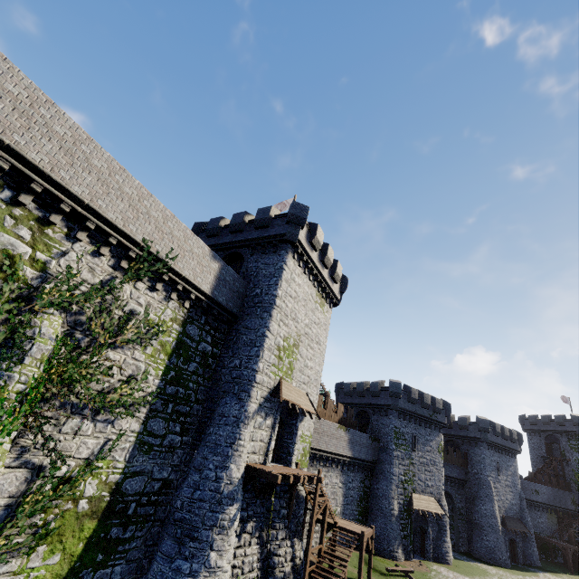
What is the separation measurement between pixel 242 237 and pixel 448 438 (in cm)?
4754

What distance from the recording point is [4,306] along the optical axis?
934 centimetres

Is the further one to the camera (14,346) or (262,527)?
(262,527)

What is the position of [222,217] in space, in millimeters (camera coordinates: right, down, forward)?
(-5780, -6168, 24828)

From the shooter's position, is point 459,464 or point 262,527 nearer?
point 262,527

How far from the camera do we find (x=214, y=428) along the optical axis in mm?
15562

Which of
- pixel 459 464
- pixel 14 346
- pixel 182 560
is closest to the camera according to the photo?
pixel 14 346

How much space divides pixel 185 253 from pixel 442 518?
40990 millimetres

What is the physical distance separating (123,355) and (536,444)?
3175 inches

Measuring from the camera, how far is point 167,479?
1470 cm

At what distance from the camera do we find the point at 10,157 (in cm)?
958

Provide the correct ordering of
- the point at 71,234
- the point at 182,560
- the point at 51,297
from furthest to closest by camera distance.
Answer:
the point at 182,560 → the point at 71,234 → the point at 51,297

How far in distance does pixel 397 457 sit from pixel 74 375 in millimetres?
33941

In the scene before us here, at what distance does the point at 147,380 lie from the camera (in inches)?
548

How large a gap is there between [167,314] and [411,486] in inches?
1341

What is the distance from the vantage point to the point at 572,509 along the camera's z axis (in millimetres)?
49375

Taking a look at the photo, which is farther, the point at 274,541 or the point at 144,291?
the point at 274,541

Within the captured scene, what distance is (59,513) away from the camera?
1066cm

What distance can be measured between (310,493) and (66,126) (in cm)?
2496

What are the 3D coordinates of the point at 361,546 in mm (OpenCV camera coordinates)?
(4942, 17684, 19891)

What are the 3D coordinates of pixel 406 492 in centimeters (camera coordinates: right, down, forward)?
(1303, 2258, 3219)

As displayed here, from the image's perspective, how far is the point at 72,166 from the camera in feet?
36.4

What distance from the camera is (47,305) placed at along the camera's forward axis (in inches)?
406
